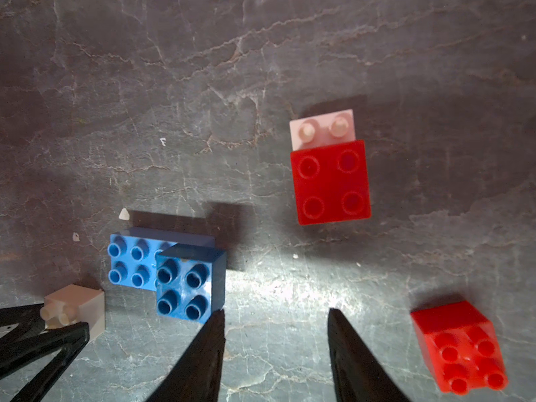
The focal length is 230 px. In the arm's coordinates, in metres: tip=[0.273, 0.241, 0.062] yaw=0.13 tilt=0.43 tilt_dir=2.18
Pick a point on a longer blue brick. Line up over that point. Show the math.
Longer blue brick: at (130, 259)
Where the gripper would land: (291, 273)
Gap right in the image ≈ -0.100 m
Gap up in the image ≈ 0.009 m
Image right, in the arm's axes = (cos(yaw), sin(yaw)) = (cos(0.13), sin(0.13)) = (0.992, 0.130)
Image up, in the arm's axes = (-sin(yaw), cos(yaw)) = (-0.130, 0.992)
Move = gap right × image right + gap up × image up = -0.100 × (0.992, 0.130) + 0.009 × (-0.130, 0.992) = (-0.100, -0.004) m
New position = tip + move = (0.273, 0.241) + (-0.100, -0.004) = (0.173, 0.237) m
Distance to move = √((-0.100)² + (-0.004)²) = 0.100 m
Lined up before moving (within 0.02 m)? 0.100 ≥ 0.02, so no
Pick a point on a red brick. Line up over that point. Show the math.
Red brick: at (331, 183)
Where the gripper would land: (291, 273)
Gap right in the image ≈ 0.022 m
Gap up in the image ≈ 0.057 m
Image right, in the arm's axes = (cos(yaw), sin(yaw)) = (cos(0.13), sin(0.13)) = (0.992, 0.130)
Image up, in the arm's axes = (-sin(yaw), cos(yaw)) = (-0.130, 0.992)
Move = gap right × image right + gap up × image up = 0.022 × (0.992, 0.130) + 0.057 × (-0.130, 0.992) = (0.014, 0.059) m
New position = tip + move = (0.273, 0.241) + (0.014, 0.059) = (0.287, 0.300) m
Distance to move = √(0.014² + 0.059²) = 0.061 m
Lined up before moving (within 0.02 m)? 0.061 ≥ 0.02, so no
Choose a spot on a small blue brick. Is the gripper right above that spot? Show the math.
Small blue brick: at (190, 279)
Where the gripper would land: (291, 273)
Gap right in the image ≈ -0.046 m
Gap up in the image ≈ 0.010 m (measured in the arm's xy plane; from this camera angle, the point appears below the landing spot)
Image right, in the arm's axes = (cos(yaw), sin(yaw)) = (cos(0.13), sin(0.13)) = (0.992, 0.130)
Image up, in the arm's axes = (-sin(yaw), cos(yaw)) = (-0.130, 0.992)
Move = gap right × image right + gap up × image up = -0.046 × (0.992, 0.130) + 0.010 × (-0.130, 0.992) = (-0.047, 0.004) m
New position = tip + move = (0.273, 0.241) + (-0.047, 0.004) = (0.226, 0.245) m
Distance to move = √((-0.047)² + 0.004²) = 0.047 m
Lined up (within 0.02 m)? 0.047 ≥ 0.02, so no
